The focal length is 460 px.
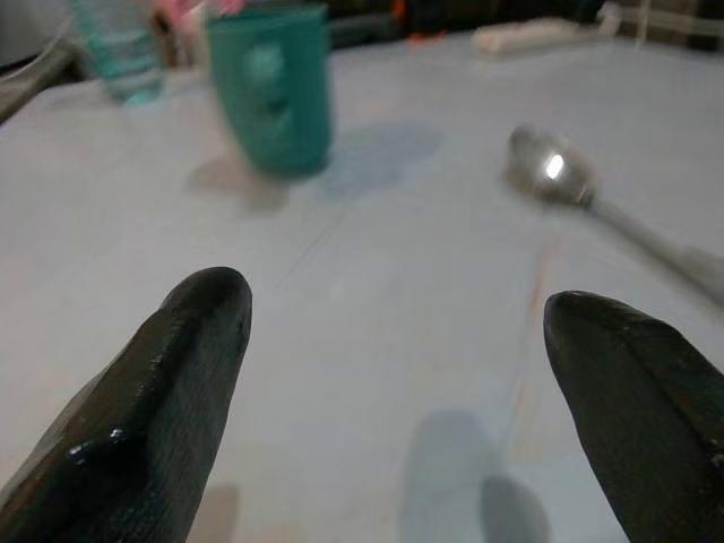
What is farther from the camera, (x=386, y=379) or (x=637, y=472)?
(x=386, y=379)

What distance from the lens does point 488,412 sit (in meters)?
0.153

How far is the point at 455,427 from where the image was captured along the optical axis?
14.9 centimetres

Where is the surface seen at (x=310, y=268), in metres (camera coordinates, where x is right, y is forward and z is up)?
(-0.027, 0.227, 0.000)

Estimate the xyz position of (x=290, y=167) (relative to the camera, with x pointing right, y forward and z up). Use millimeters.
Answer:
(-48, 294, 64)

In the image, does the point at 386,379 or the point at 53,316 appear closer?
the point at 386,379

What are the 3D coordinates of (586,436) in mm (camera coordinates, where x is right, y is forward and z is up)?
(40, 83, -31)

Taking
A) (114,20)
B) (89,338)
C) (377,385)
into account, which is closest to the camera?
(377,385)

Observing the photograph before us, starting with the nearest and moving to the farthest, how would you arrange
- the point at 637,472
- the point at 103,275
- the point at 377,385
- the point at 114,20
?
the point at 637,472
the point at 377,385
the point at 103,275
the point at 114,20

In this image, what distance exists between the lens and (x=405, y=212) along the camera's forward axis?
0.871 feet

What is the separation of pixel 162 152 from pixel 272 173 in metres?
0.141

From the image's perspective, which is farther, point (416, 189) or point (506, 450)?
point (416, 189)

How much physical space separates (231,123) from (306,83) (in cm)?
5.3

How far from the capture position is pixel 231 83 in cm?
25.9

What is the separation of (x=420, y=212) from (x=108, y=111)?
419mm

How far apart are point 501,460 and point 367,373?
0.180 feet

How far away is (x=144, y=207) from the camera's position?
297mm

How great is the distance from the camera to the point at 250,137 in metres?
0.276

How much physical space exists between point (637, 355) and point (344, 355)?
0.395 feet

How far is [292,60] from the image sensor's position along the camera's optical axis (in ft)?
0.831

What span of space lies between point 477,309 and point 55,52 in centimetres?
94.8

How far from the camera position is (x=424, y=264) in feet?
0.733

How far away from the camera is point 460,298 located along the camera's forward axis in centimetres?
20.1
